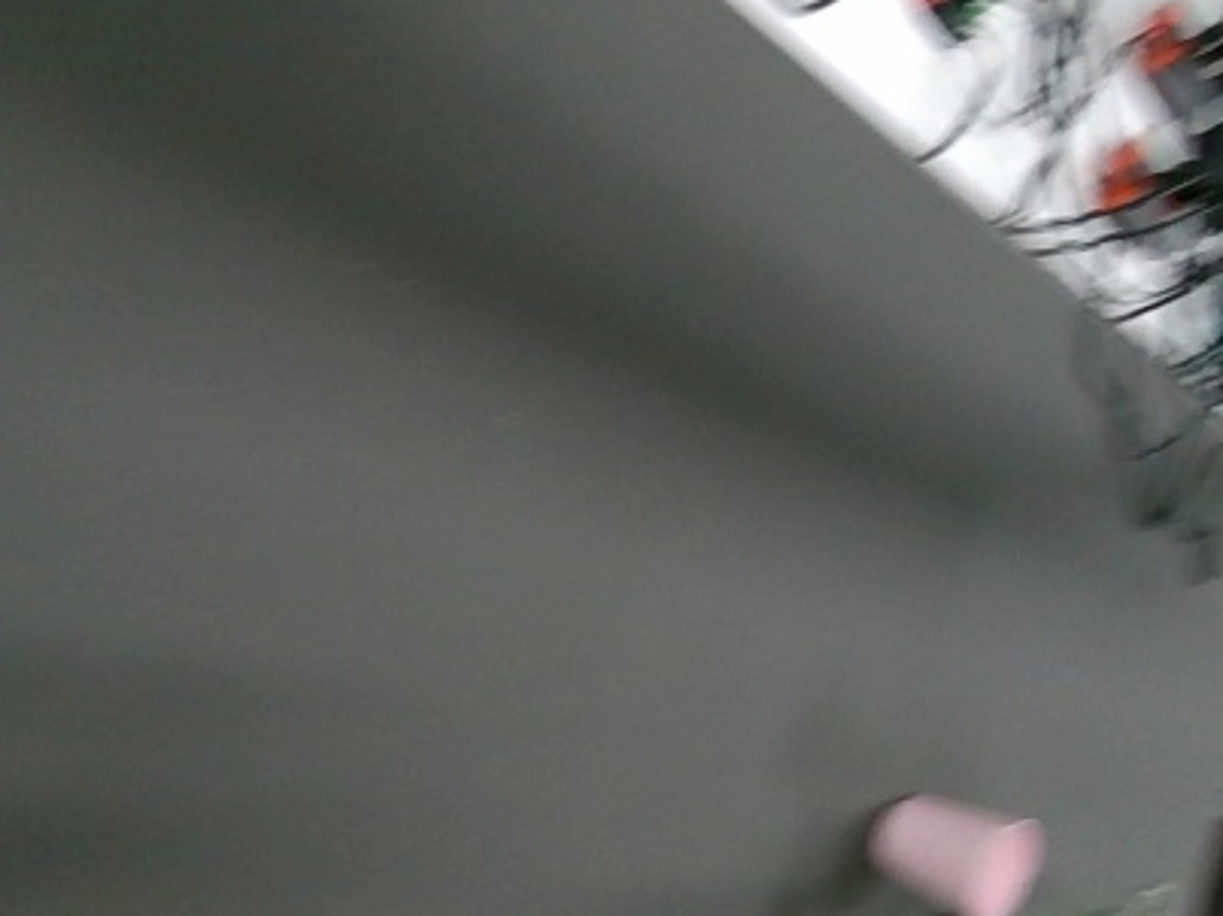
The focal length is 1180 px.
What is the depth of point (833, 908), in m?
0.840
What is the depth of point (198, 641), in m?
0.482
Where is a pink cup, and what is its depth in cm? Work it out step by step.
Location: (957, 856)
Endpoints: (869, 843), (1034, 883)
Size in the image = √((1034 - 869)² + (883 - 843)²) = 170 px
Physical size ≈ 11.3 cm
Distance from the camera = focal length · physical size / size in the image = 1180 · 11.3 / 170 = 78.4 cm
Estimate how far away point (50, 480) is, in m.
0.431
